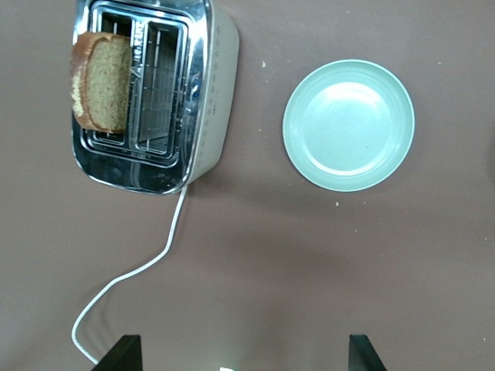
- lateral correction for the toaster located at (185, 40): left
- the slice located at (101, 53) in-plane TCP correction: left 163 mm, then up 205 mm
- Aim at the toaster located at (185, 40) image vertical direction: up
